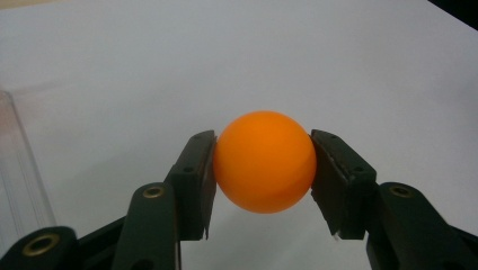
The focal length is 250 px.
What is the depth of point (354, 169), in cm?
6.9
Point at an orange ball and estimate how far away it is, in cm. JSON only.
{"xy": [264, 161], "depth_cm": 7.1}
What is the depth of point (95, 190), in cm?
16.3
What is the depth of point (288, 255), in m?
0.164
